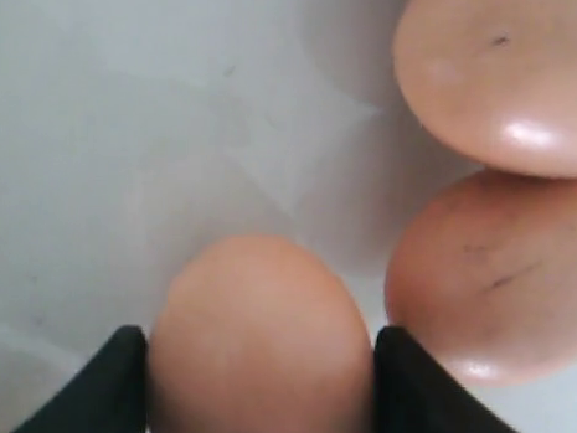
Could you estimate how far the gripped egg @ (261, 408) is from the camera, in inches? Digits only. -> 3.7
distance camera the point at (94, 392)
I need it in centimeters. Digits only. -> 9.1
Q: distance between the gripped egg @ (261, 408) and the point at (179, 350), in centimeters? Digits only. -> 1.6
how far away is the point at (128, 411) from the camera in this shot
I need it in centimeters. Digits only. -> 10.1
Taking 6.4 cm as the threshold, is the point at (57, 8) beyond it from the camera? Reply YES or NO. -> YES
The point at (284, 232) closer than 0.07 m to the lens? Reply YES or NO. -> NO
